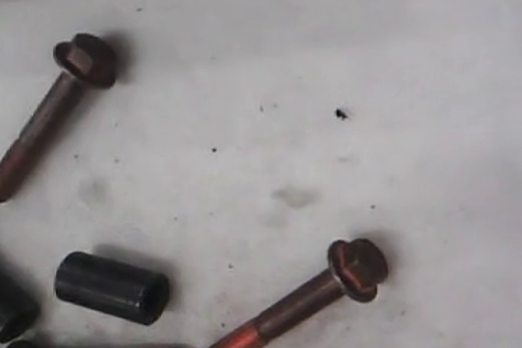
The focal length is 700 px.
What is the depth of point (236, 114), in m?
0.227
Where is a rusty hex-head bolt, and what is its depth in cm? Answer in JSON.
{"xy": [87, 61], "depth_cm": 22.5}
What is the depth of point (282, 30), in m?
0.217
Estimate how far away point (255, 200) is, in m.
0.229
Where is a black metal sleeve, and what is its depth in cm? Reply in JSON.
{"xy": [105, 285], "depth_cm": 23.6}
